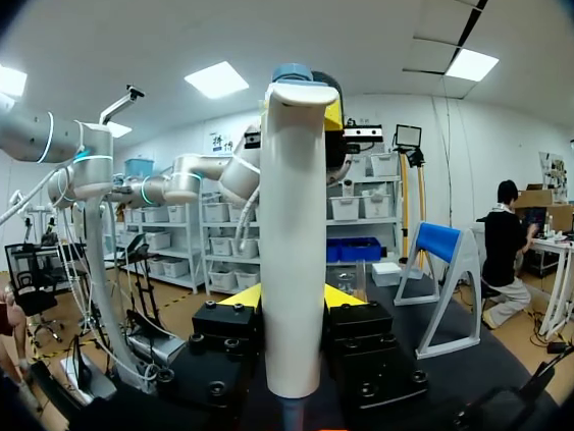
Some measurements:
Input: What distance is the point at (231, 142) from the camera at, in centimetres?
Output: 303.2 centimetres
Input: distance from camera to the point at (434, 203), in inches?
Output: 90.1 inches
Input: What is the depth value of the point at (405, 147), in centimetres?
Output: 175.0 centimetres
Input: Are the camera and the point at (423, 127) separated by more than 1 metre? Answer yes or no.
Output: yes
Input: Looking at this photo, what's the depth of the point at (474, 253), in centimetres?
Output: 28.3 centimetres
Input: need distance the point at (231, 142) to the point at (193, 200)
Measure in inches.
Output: 99.5 inches
